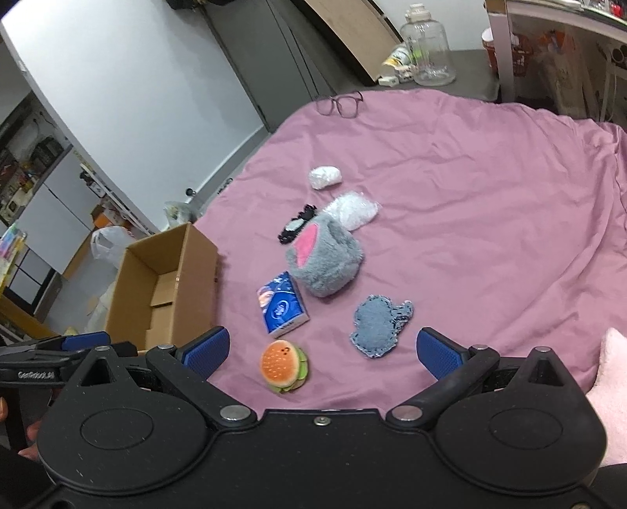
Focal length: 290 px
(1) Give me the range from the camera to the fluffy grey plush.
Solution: roughly 31.2 cm
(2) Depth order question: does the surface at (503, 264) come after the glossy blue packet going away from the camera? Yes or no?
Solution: no
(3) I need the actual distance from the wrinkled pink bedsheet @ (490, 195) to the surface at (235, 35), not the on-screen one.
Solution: roughly 153.7 cm
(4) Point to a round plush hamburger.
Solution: (284, 370)
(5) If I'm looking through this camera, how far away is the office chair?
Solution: No office chair in view, so I can't say.
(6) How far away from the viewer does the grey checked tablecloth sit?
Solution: I can't answer that: there isn't a grey checked tablecloth in the photo.
